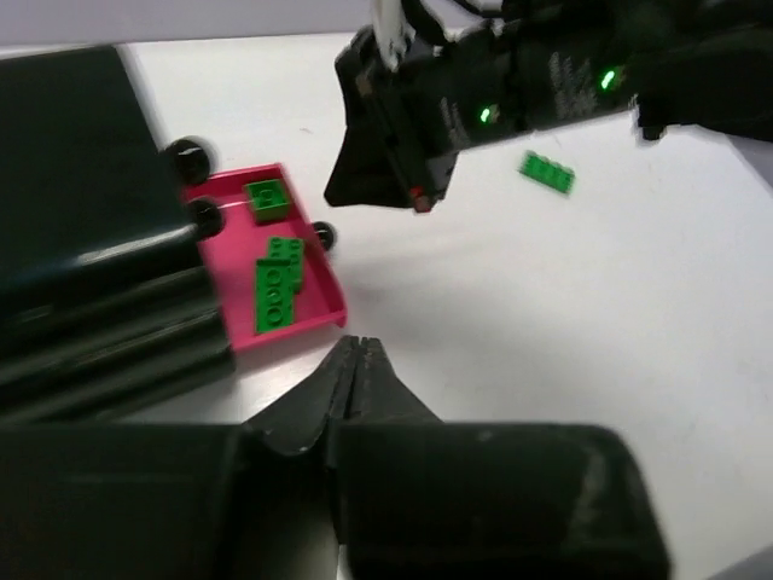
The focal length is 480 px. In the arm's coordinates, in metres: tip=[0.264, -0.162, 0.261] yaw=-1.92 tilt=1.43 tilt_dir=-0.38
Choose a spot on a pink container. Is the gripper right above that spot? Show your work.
Pink container: pixel (232, 253)
Spot straight below the gripper: (302, 481)
Error right in the image ≈ -0.080 m
Error up in the image ≈ 0.191 m
Image right, in the arm's axes = (cos(yaw), sin(yaw)) = (cos(-1.92), sin(-1.92)) = (-0.342, -0.940)
Image up, in the arm's axes = (-sin(yaw), cos(yaw)) = (0.940, -0.342)
Move = error right × image right + error up × image up = -0.080 × (-0.342, -0.940) + 0.191 × (0.940, -0.342) = (0.207, 0.010) m
New position = tip + move = (0.264, -0.162) + (0.207, 0.010) = (0.471, -0.152) m
Distance to move = √(0.207² + 0.010²) = 0.207 m
Lined up (within 0.02 m)? 0.207 ≥ 0.02, so no
